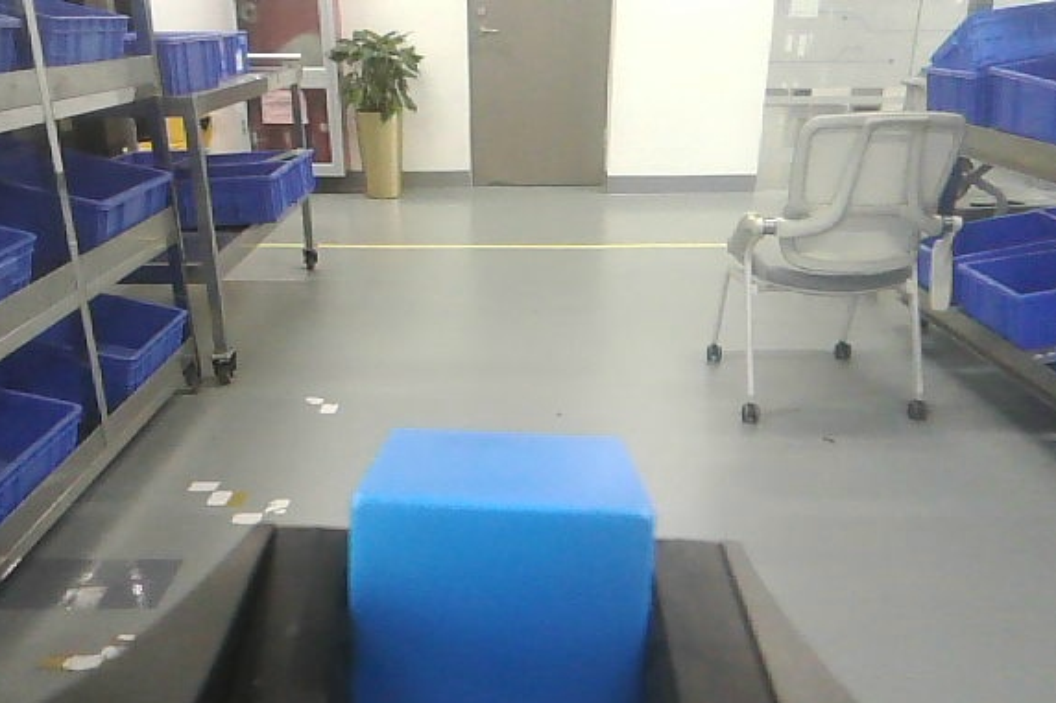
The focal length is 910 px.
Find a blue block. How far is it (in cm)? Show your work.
Pixel: (503, 545)
Endpoints: (352, 599), (649, 612)
Size in pixels = sqrt((649 - 352)^2 + (612 - 599)^2) = 297 px
True size: about 3.1 cm
Distance = focal length * true size / size in pixels = 910 * 3.1 / 297 = 9.5 cm
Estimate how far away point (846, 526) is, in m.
2.046
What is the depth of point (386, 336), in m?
3.245
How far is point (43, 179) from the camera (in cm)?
199.8
